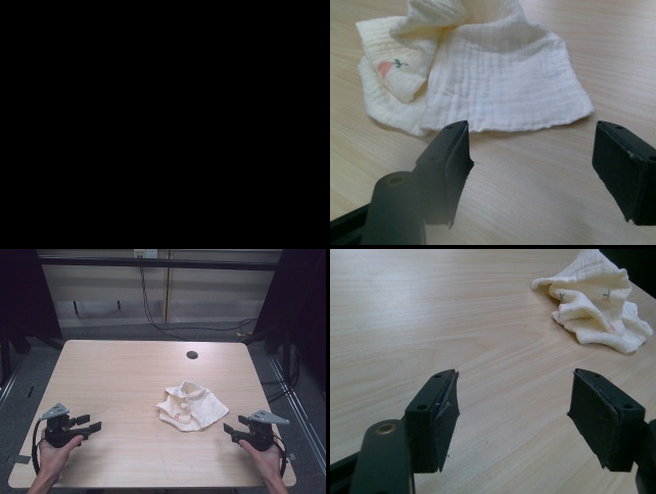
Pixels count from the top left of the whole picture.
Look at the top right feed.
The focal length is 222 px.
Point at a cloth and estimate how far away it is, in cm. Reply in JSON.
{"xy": [500, 76], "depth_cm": 21.1}
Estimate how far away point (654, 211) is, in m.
0.07
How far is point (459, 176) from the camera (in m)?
0.08
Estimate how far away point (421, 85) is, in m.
0.20
